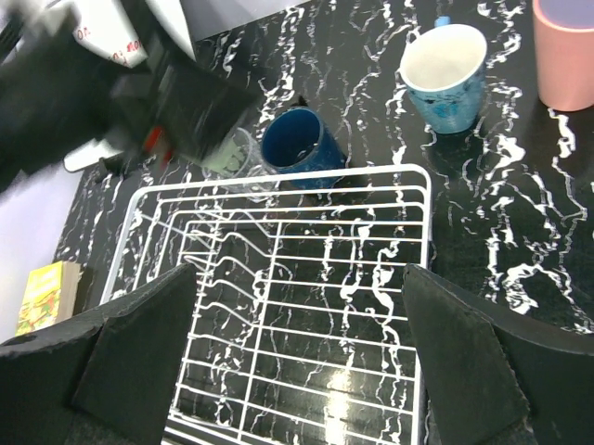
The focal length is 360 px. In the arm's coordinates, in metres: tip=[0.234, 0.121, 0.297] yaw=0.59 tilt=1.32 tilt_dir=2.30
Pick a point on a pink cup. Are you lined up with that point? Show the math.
Pink cup: at (563, 22)
Where the gripper would land, going straight down: (426, 340)
Error right in the image ≈ 0.164 m
Error up in the image ≈ 0.225 m
Image right, in the arm's axes = (cos(yaw), sin(yaw)) = (cos(0.59), sin(0.59)) = (0.831, 0.556)
Image up, in the arm's axes = (-sin(yaw), cos(yaw)) = (-0.556, 0.831)
Move = error right × image right + error up × image up = 0.164 × (0.831, 0.556) + 0.225 × (-0.556, 0.831) = (0.011, 0.278) m
Target = tip + move = (0.234, 0.121) + (0.011, 0.278) = (0.245, 0.399) m
Distance to move = √(0.011² + 0.278²) = 0.278 m
Lined up (within 0.02 m)? 0.278 ≥ 0.02, so no
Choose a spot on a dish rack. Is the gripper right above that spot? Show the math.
Dish rack: at (300, 356)
Where the gripper would land, going straight down: (426, 340)
Error right in the image ≈ -0.150 m
Error up in the image ≈ -0.009 m
Image right, in the arm's axes = (cos(yaw), sin(yaw)) = (cos(0.59), sin(0.59)) = (0.831, 0.556)
Image up, in the arm's axes = (-sin(yaw), cos(yaw)) = (-0.556, 0.831)
Move = error right × image right + error up × image up = -0.150 × (0.831, 0.556) + (-0.009) × (-0.556, 0.831) = (-0.120, -0.091) m
Target = tip + move = (0.234, 0.121) + (-0.120, -0.091) = (0.114, 0.030) m
Distance to move = √((-0.120)² + (-0.091)²) = 0.151 m
Lined up (within 0.02 m)? 0.151 ≥ 0.02, so no
